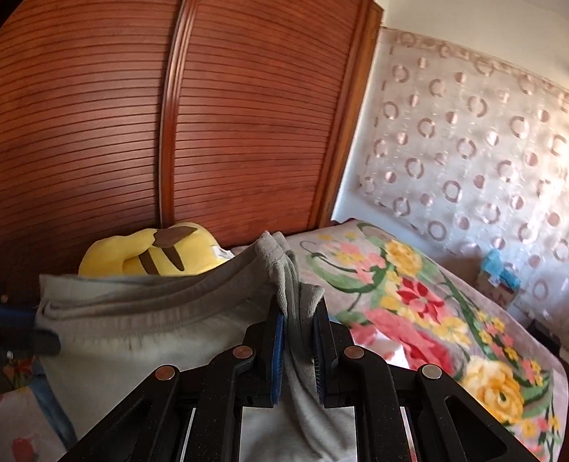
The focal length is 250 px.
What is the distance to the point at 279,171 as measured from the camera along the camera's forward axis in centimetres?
96.6

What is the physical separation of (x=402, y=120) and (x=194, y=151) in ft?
5.041

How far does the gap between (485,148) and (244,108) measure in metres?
1.462

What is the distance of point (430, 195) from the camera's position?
63.79 inches

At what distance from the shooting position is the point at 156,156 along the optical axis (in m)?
0.627

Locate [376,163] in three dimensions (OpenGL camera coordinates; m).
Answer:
(0.692, 0.517, -1.892)

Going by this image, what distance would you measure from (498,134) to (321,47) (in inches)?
48.70

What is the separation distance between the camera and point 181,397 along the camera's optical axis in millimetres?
63

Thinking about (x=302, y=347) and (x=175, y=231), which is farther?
(x=175, y=231)

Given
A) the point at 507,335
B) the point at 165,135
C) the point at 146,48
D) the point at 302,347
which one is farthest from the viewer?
the point at 507,335

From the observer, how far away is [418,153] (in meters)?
1.615

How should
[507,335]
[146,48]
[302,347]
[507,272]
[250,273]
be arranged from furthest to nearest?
[507,272]
[507,335]
[146,48]
[250,273]
[302,347]

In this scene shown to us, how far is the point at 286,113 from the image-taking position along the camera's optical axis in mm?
851

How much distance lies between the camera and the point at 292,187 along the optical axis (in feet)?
3.447

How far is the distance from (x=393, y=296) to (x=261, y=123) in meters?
0.748

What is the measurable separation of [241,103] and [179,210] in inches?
14.67

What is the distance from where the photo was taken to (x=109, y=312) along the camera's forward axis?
15.7 cm

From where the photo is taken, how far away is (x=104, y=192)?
0.561 meters

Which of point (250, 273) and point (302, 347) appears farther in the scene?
point (250, 273)

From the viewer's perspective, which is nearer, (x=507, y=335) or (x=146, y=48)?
(x=146, y=48)

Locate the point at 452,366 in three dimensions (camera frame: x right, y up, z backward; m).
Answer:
(0.517, -0.417, -0.621)

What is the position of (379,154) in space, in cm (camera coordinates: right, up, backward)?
(70.9, 58.1, -185.3)

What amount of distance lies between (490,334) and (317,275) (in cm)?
75.1
